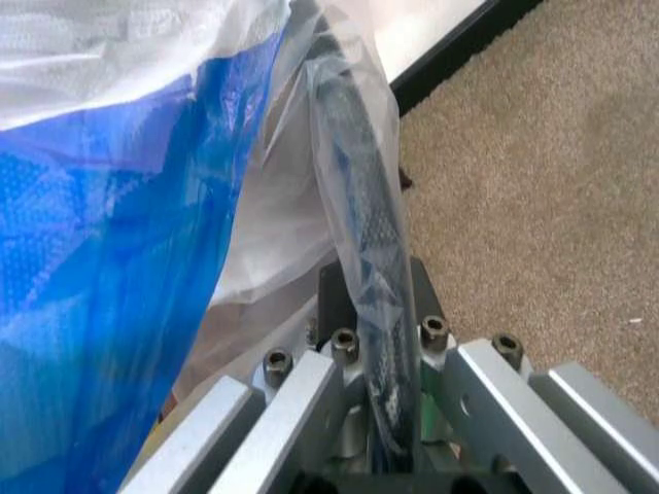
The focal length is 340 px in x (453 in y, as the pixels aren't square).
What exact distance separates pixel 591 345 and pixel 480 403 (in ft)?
1.07

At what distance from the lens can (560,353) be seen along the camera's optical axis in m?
0.32

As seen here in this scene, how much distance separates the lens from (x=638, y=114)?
1.115ft

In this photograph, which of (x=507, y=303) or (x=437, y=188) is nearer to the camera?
(x=507, y=303)

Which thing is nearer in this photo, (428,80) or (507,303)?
(507,303)

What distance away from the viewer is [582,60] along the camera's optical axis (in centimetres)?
37.7

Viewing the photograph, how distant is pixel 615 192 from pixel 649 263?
60 millimetres

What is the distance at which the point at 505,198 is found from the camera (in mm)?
386

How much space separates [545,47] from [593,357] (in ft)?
0.90

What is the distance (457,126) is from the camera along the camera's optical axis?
432mm

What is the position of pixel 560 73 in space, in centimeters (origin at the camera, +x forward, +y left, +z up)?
(38.5, -27.4, 15.5)

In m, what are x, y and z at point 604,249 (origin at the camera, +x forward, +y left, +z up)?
(0.328, -0.276, 0.001)

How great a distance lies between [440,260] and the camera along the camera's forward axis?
1.334ft

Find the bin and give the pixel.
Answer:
(359, 207)

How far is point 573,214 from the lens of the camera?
1.143 ft

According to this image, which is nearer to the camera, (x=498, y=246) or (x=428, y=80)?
(x=498, y=246)

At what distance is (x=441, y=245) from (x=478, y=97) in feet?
0.51

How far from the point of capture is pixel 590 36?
0.38m
